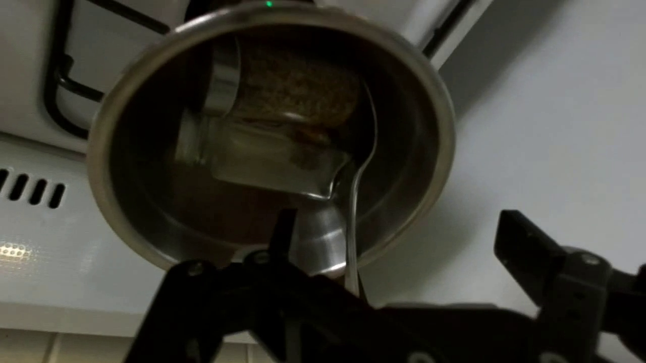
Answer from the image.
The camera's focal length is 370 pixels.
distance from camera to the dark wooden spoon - no dark wooden spoon visible
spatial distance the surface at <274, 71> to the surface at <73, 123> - 18 cm
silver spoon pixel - <355, 201>
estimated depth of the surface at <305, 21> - 15 cm
